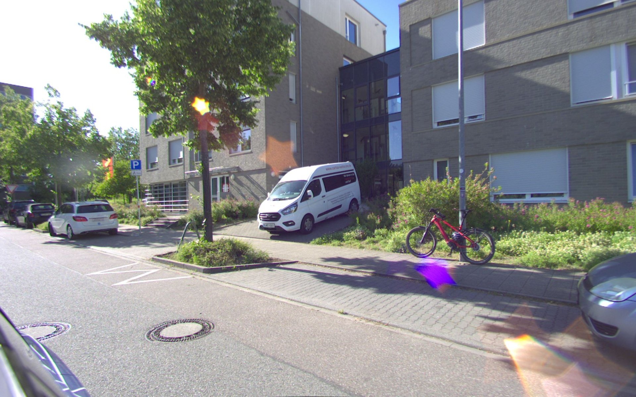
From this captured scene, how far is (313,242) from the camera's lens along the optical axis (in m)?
10.6

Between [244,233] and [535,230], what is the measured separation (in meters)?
9.89

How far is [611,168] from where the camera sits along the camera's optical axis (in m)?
10.4

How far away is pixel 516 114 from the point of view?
12046 mm

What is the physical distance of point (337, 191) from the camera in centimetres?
1335

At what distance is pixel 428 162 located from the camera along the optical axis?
14154mm

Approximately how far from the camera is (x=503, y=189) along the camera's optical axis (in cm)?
1241

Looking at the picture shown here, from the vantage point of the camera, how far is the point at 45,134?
16123 millimetres

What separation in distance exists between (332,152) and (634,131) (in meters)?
15.1

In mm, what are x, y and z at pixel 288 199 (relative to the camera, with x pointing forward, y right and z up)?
(11720, -880, -89)

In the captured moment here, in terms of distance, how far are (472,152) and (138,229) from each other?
16.4 meters

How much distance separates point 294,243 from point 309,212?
67.8 inches

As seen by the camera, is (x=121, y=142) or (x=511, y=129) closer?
(x=511, y=129)

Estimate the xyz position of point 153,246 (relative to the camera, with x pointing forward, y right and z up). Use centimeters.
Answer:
(1107, -533, -160)

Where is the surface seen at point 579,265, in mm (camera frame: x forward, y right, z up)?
(6543, 5266, -1320)

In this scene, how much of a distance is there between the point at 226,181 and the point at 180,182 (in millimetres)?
6308

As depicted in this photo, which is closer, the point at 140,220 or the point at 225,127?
the point at 225,127

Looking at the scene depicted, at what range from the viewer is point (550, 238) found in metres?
8.34

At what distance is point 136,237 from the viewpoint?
1369cm

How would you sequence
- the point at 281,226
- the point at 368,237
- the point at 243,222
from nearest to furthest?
the point at 368,237, the point at 281,226, the point at 243,222

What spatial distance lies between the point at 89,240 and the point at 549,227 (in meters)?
16.4

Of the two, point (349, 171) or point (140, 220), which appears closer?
point (349, 171)

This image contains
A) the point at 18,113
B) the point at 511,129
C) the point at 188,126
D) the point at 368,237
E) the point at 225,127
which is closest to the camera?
the point at 225,127
